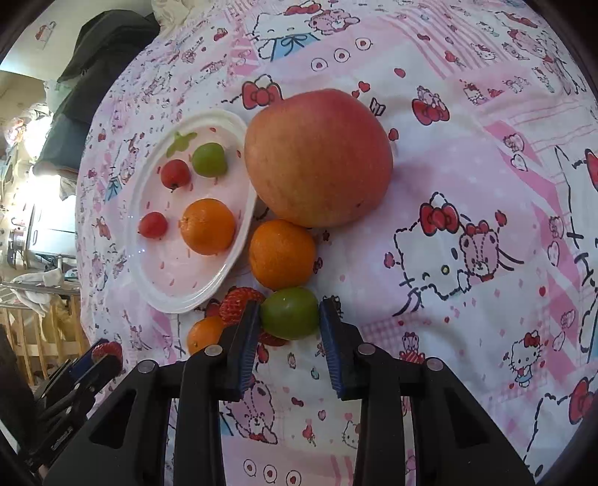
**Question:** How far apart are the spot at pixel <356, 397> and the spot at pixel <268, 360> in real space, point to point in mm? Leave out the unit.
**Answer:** 92

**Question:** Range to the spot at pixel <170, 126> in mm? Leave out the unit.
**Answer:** 235

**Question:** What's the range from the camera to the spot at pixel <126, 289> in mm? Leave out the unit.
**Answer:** 233

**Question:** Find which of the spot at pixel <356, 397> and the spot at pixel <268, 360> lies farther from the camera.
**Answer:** spot at pixel <268, 360>

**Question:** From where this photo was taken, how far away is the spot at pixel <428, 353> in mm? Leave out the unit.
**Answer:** 94

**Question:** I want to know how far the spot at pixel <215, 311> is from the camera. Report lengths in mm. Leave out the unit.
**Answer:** 177

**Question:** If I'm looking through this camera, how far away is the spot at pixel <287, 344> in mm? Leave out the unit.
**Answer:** 141

